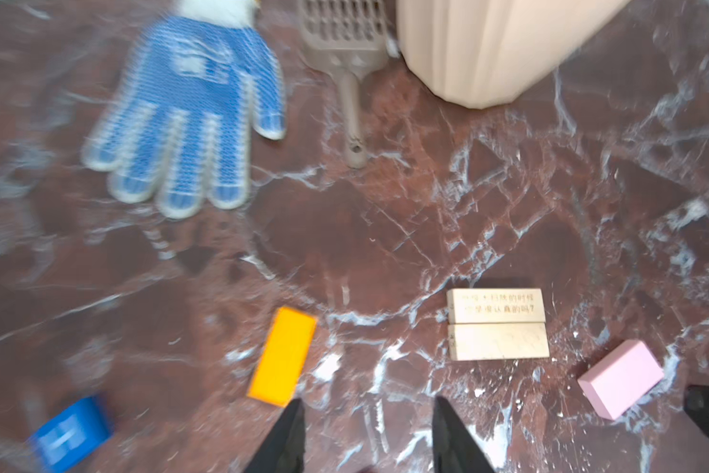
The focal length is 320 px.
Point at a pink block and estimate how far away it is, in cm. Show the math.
Location: (626, 374)
Edges: (591, 403), (652, 354)
Apparent span = sqrt((652 - 591)^2 + (403 - 354)^2) = 78 px
Physical span: about 6.4 cm
Depth = focal length * physical span / apparent span = 320 * 6.4 / 78 = 26.3 cm
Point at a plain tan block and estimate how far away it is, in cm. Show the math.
Location: (476, 340)
Edges: (449, 342), (547, 341)
Apparent span = sqrt((547 - 449)^2 + (342 - 341)^2) = 98 px
Physical span: about 7.9 cm
Depth = focal length * physical span / apparent span = 320 * 7.9 / 98 = 25.8 cm
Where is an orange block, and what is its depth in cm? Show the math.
Location: (276, 378)
Edges: (263, 350), (304, 364)
Apparent span = sqrt((304 - 263)^2 + (364 - 350)^2) = 43 px
Physical span: about 3.0 cm
Depth = focal length * physical span / apparent span = 320 * 3.0 / 43 = 22.3 cm
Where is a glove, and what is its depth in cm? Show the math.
Location: (167, 137)
Edges: (156, 190), (257, 0)
Apparent span = sqrt((257 - 156)^2 + (190 - 0)^2) = 215 px
Physical span: about 19.8 cm
Depth = focal length * physical span / apparent span = 320 * 19.8 / 215 = 29.5 cm
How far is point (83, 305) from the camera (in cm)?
23.5
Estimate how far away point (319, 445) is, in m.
0.228
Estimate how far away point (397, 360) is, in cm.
25.0
